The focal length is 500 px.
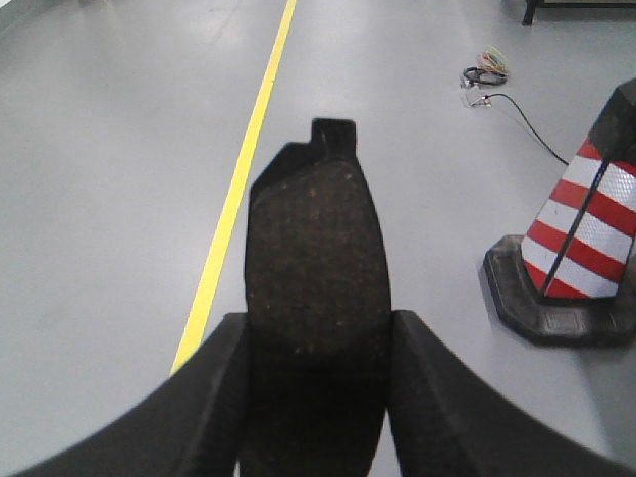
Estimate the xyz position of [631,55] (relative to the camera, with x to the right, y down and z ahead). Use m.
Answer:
(1.610, -0.943, 2.568)

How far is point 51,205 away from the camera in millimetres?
1788

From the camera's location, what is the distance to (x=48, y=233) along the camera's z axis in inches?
66.13

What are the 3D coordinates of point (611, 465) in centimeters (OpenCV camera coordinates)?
(4.1, 3.2, 7.2)

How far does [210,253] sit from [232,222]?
15.3 centimetres

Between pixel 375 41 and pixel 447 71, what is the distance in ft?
1.660

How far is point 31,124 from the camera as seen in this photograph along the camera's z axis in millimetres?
2185

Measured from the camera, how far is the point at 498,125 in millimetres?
2120

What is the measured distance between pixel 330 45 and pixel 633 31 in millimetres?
1696

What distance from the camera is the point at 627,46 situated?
2.647 meters

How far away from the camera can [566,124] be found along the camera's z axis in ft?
6.931

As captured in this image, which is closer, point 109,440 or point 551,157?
point 109,440

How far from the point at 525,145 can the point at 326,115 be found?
0.823m

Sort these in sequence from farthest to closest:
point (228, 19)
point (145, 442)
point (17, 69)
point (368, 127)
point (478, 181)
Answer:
point (228, 19)
point (17, 69)
point (368, 127)
point (478, 181)
point (145, 442)

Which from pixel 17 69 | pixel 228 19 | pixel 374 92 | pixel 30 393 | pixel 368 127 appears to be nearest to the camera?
pixel 30 393

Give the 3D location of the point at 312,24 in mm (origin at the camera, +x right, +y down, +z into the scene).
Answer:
(-32, -1262, 2941)

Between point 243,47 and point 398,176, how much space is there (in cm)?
138.0

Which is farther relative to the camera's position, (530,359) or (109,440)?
(530,359)

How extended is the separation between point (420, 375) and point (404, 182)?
5.860ft

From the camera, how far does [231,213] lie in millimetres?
1736

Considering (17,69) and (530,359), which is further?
(17,69)

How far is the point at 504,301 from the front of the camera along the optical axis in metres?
1.374

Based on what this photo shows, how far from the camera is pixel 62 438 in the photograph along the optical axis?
1176mm
